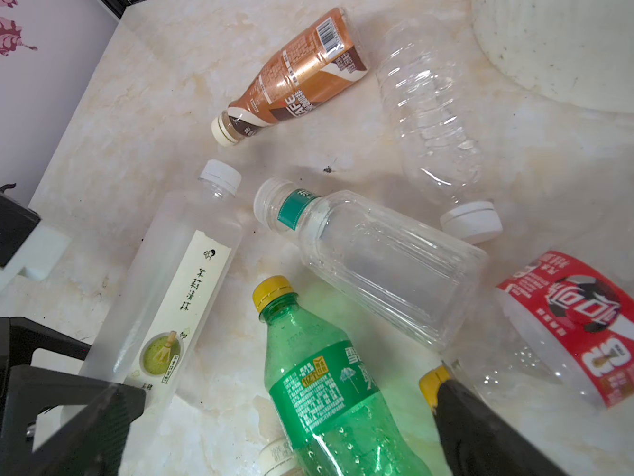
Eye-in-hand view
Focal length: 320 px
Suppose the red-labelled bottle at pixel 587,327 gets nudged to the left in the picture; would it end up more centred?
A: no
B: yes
B
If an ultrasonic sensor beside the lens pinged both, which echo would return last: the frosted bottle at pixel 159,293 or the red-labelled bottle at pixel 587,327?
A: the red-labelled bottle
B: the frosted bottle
B
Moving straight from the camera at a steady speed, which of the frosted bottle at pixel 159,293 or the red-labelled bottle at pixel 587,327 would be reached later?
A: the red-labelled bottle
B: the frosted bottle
B
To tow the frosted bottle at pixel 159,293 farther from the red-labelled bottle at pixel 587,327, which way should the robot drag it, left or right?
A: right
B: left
B
